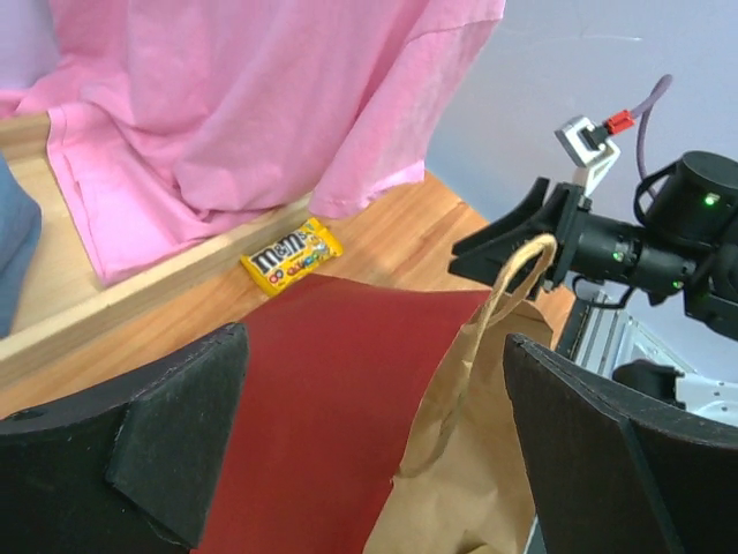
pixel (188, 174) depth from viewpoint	490 mm
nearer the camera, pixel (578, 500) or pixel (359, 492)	pixel (578, 500)
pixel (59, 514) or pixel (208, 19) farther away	pixel (208, 19)
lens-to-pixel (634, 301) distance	806 mm
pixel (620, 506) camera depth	76 mm
